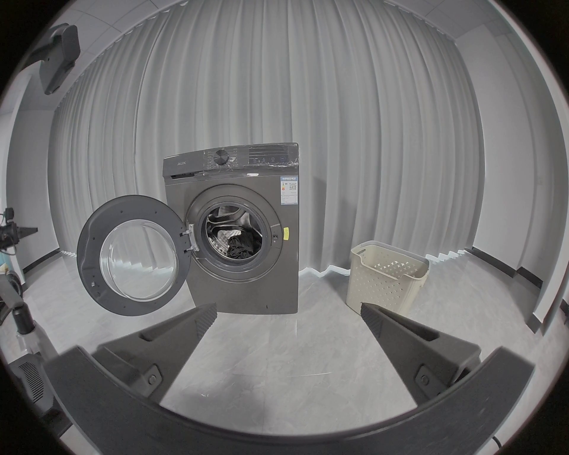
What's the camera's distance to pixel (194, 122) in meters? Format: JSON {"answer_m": 0.901}
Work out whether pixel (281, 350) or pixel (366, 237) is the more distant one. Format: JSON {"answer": "pixel (366, 237)"}
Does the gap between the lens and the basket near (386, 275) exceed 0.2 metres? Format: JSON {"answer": true}
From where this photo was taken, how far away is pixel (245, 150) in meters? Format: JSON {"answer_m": 0.541}
